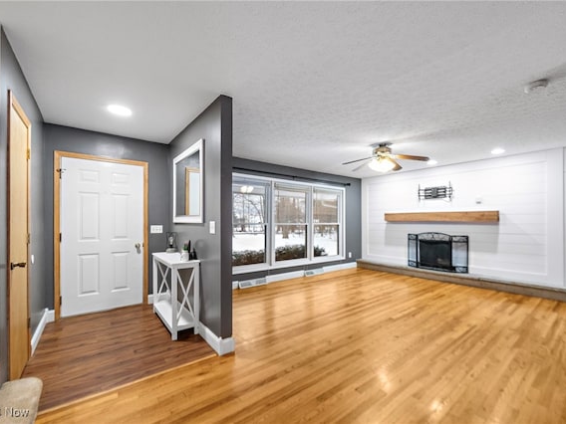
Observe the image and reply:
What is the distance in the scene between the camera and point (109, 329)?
3.01 meters

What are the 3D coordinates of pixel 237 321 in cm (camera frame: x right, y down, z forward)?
(-55, 136, 329)

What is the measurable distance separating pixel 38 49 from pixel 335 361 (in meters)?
3.28

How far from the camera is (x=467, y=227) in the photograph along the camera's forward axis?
5.30m

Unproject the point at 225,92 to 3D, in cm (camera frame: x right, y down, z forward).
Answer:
(-53, -112, 249)

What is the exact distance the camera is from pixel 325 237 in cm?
663

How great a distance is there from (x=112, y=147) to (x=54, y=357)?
254 centimetres

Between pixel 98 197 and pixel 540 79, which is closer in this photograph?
pixel 540 79

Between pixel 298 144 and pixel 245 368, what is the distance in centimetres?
313

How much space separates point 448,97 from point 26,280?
13.4ft

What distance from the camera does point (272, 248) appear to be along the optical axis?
216 inches

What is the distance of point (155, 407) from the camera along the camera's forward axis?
70.5 inches

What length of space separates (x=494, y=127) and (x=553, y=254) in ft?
8.73

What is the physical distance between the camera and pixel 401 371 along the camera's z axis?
215 centimetres

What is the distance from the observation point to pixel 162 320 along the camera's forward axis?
10.5 ft

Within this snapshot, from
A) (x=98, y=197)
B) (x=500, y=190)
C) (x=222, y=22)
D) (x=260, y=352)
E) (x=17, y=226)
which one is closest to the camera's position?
(x=222, y=22)

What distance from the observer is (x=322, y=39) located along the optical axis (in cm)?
172

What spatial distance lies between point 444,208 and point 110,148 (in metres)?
6.23

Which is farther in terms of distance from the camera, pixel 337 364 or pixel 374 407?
pixel 337 364

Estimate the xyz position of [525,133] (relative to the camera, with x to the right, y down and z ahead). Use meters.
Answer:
(3.30, -1.06, 3.48)

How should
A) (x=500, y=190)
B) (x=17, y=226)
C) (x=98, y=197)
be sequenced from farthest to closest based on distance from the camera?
(x=500, y=190)
(x=98, y=197)
(x=17, y=226)

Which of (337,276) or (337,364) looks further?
(337,276)

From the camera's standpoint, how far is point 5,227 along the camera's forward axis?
177 centimetres
